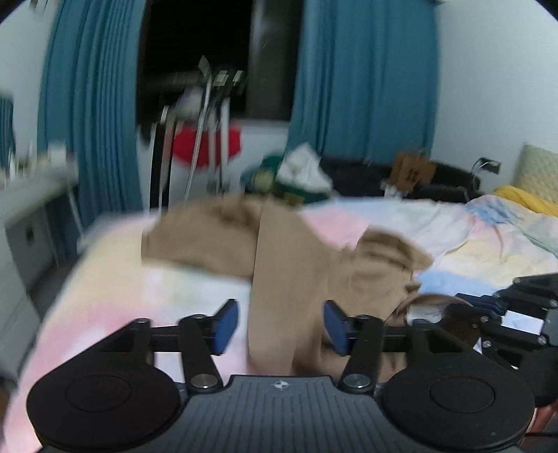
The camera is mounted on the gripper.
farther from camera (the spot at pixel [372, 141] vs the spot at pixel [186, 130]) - the spot at pixel [372, 141]
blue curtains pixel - [362, 80]
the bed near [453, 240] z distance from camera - 2.0 feet
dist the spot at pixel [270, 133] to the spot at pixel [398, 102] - 3.5 feet
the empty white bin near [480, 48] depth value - not in frame
